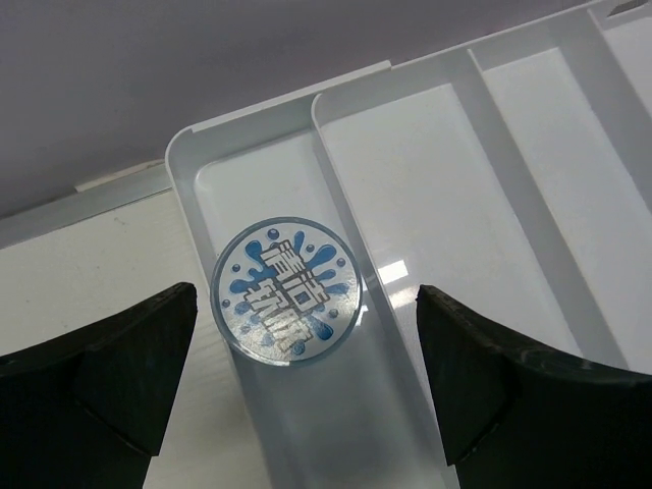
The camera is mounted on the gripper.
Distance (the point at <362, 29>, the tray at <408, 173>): 0.087 meters
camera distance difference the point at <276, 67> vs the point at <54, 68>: 0.052 meters
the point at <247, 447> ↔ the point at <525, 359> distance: 0.187 meters
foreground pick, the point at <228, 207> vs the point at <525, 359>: The point at <525, 359>
